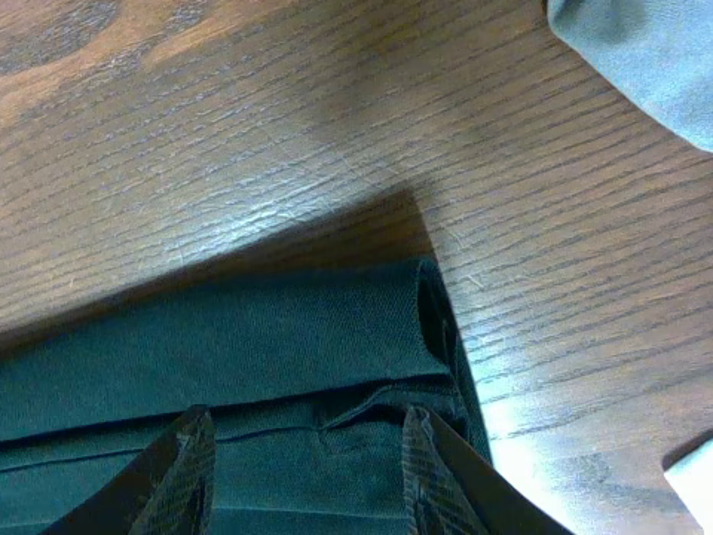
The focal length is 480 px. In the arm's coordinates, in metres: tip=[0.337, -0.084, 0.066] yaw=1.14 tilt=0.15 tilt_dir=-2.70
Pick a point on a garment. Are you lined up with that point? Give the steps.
Garment: at (689, 54)
Going straight down, the gripper lands at: (330, 310)
Error right in the picture ≈ 0.081 m
Error up in the picture ≈ 0.075 m
Picture right, in the arm's axes = (cos(yaw), sin(yaw)) = (cos(1.14), sin(1.14)) = (0.418, 0.909)
Picture up, in the arm's axes = (-sin(yaw), cos(yaw)) = (-0.909, 0.418)
Move = error right · picture right + error up · picture up = 0.081 · (0.418, 0.909) + 0.075 · (-0.909, 0.418) = (-0.034, 0.105) m
New position = tip + move = (0.337, -0.084) + (-0.034, 0.105) = (0.303, 0.021) m
Distance to move = √((-0.034)² + 0.105²) = 0.110 m
Lined up (within 0.02 m)? 0.110 ≥ 0.02, so no
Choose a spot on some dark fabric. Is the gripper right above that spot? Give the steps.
Dark fabric: at (306, 351)
Going straight down, the gripper lands at: (330, 310)
Error right in the picture ≈ -0.008 m
Error up in the picture ≈ -0.015 m
Picture right, in the arm's axes = (cos(yaw), sin(yaw)) = (cos(1.14), sin(1.14)) = (0.418, 0.909)
Picture up, in the arm's axes = (-sin(yaw), cos(yaw)) = (-0.909, 0.418)
Move = error right · picture right + error up · picture up = -0.008 · (0.418, 0.909) + (-0.015) · (-0.909, 0.418) = (0.010, -0.014) m
New position = tip + move = (0.337, -0.084) + (0.010, -0.014) = (0.347, -0.098) m
Distance to move = √(0.010² + (-0.014)²) = 0.017 m
Lined up (within 0.02 m)? 0.017 < 0.02, so yes
